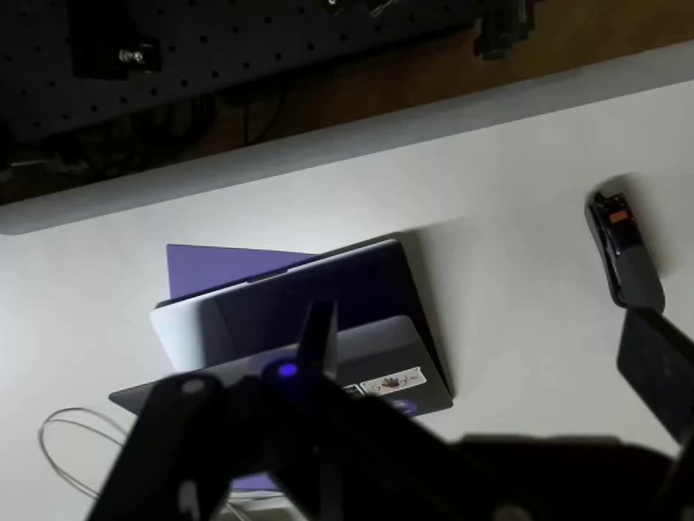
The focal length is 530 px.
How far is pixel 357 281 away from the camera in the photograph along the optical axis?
58.1 cm

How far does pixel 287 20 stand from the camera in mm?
459

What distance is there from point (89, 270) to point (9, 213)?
10.6 centimetres

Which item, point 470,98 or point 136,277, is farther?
point 136,277

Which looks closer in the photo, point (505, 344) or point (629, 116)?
point (629, 116)

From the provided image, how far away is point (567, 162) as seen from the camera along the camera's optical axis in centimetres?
52.2

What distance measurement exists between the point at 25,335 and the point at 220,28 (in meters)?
0.446

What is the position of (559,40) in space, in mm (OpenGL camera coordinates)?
(487, 502, -1186)

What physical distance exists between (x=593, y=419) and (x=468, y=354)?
0.561 ft

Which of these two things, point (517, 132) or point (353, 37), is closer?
point (353, 37)

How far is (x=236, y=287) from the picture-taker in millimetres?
602

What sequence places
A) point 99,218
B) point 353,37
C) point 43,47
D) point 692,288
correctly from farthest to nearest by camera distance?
point 99,218
point 692,288
point 43,47
point 353,37

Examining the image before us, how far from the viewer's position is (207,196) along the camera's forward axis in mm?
581

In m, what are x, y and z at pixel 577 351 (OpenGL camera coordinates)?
(0.260, -0.103, -0.583)

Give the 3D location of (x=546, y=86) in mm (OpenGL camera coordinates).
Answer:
(196, 171, -509)

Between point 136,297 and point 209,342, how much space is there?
9.8 centimetres

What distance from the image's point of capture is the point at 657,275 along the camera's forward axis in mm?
493

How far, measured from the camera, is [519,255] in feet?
1.828

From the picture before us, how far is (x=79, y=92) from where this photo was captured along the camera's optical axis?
0.503 meters

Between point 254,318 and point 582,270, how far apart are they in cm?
36.6

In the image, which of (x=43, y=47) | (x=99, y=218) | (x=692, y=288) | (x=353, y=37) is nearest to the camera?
(x=353, y=37)

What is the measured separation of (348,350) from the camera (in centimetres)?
51.0

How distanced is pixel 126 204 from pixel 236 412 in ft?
1.776
